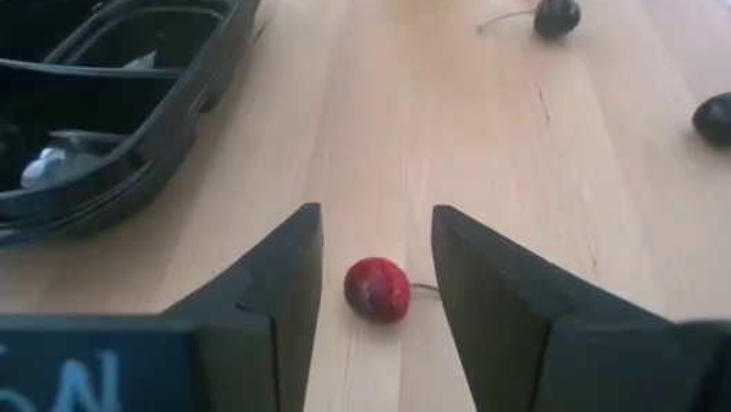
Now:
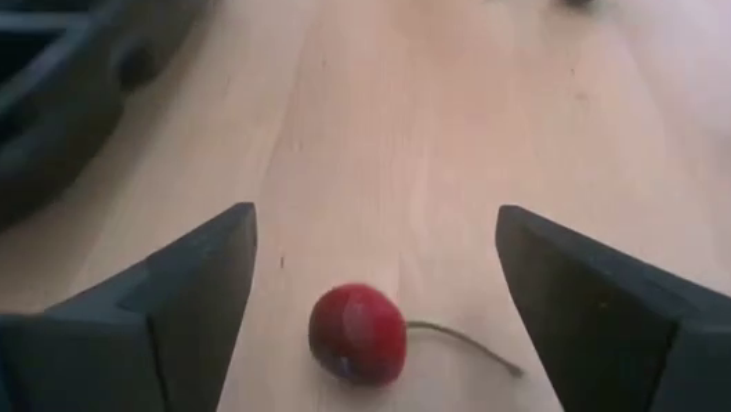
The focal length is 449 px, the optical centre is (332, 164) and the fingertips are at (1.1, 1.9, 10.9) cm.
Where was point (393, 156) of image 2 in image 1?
[401, 164]
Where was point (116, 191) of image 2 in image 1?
[194, 196]
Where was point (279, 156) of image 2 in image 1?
[316, 164]
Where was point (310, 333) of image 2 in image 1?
[345, 292]
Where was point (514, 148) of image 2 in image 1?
[494, 158]
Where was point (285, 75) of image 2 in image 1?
[316, 99]
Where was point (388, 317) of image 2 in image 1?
[398, 280]
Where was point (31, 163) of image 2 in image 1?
[148, 182]
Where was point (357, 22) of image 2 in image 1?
[372, 55]
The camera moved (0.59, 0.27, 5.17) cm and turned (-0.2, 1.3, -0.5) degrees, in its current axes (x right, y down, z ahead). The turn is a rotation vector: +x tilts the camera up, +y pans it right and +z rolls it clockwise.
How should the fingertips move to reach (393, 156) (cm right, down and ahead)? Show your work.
Same point in image 1: (401, 164)
Lens distortion: small
Corrected for the turn = (401, 164) rotated by (0.2, -1.3, 0.5) degrees = (391, 163)
Parallax in y = 163 - 156 = 7 px, too small to triangulate
Depth by eye ≈ 16.0 cm
Right of the camera = (x - centre x) * depth / focal length = (393 - 332) * 16.0 / 449 = 2.2 cm
Down from the camera = (y - centre y) * depth / focal length = (156 - 164) * 16.0 / 449 = -0.3 cm
From the fingertips = (right, down, depth) - fingertips = (2.2, -0.3, 16.0) - (1.1, 1.9, 10.9) = (1.1, -2.2, 5.1) cm
Between the fingers? no
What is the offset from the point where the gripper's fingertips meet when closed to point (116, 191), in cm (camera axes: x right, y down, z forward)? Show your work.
Same point in image 1: (194, 196)
Lens distortion: small
Corrected for the turn = (194, 196) rotated by (0.2, -1.3, 0.5) degrees = (183, 193)
Parallax in x = 183 - 116 = 67 px
Pixels from centre = 183 - 332 = -149 px
Depth = (focal length * move right - pixels from centre * move ahead) / parallax = (449 * 0.59 - (-149) * 5.17) / 67 = (264.91 - (-770.33)) / 67 = 1035.24 / 67 = 15.5 cm
Right of the camera = (x - centre x) * depth / focal length = (116 - 332) * 15.5 / 449 = -7.5 cm
Down from the camera = (y - centre y) * depth / focal length = (191 - 164) * 15.5 / 449 = 0.9 cm
From the fingertips = (right, down, depth) - fingertips = (-7.5, 0.9, 15.5) - (1.1, 1.9, 10.9) = (-8.6, -1.0, 4.6) cm
Between the fingers? no
